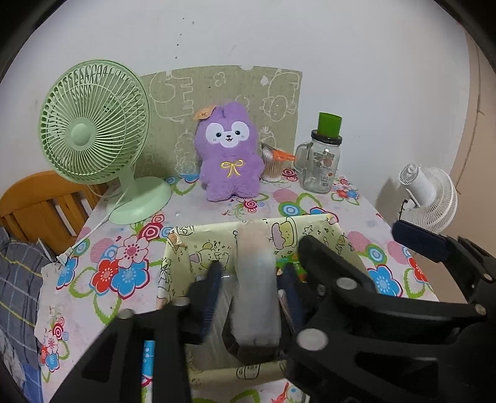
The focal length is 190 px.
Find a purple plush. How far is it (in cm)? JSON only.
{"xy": [226, 139], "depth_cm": 36.4}
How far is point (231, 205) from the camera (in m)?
0.394
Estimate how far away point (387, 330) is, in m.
0.040
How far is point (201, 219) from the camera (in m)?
0.360
